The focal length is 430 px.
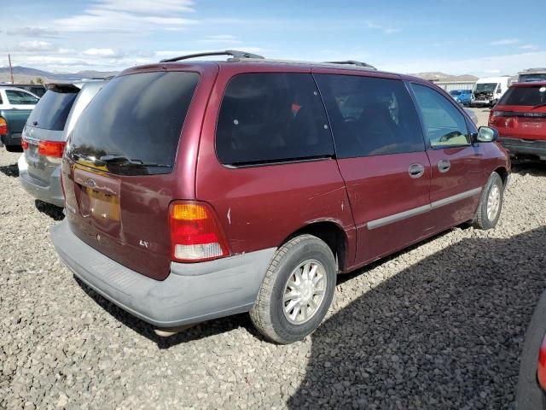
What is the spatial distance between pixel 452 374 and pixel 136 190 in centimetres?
222

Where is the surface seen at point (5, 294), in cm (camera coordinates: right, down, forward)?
(-226, 75, 367)

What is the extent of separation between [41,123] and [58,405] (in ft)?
12.5

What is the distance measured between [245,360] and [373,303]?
48.9 inches

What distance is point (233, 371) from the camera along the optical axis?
2.75 metres

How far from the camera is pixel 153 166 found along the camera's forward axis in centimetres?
244

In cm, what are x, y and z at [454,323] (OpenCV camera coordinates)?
(136, 89, 326)

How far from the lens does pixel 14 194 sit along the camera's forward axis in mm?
7105

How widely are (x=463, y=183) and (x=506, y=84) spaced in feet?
125

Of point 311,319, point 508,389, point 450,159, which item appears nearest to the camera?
point 508,389

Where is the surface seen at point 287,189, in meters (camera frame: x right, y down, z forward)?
(0.09, -0.10, 2.68)

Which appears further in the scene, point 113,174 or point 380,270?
point 380,270

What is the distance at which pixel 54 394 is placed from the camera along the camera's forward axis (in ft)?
8.33

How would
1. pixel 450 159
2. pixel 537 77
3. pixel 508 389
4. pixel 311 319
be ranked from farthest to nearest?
pixel 537 77
pixel 450 159
pixel 311 319
pixel 508 389

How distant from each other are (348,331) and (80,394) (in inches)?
70.7

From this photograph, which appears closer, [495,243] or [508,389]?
[508,389]

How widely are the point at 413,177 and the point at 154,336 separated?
241 centimetres

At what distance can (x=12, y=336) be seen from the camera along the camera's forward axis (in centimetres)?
307

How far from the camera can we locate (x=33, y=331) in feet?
10.3

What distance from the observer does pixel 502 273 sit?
407 cm

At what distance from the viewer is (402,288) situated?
12.5 feet

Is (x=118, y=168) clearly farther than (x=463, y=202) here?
No

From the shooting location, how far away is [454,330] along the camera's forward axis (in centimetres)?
317
